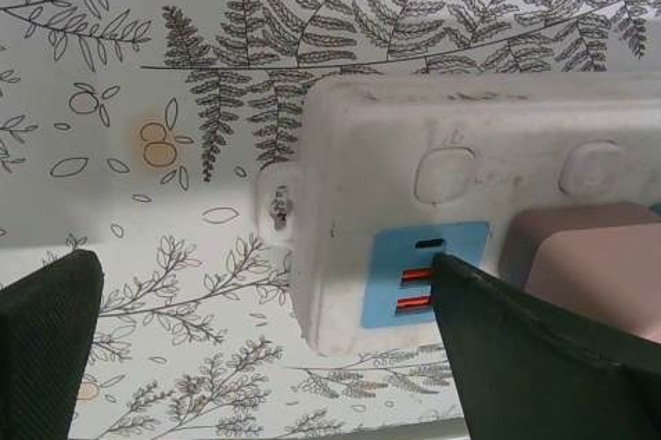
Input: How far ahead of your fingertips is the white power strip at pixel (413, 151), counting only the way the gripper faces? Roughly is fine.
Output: The white power strip at pixel (413, 151): 0.01 m.
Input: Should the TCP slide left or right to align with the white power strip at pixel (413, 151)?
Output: Pretty sure it's right.
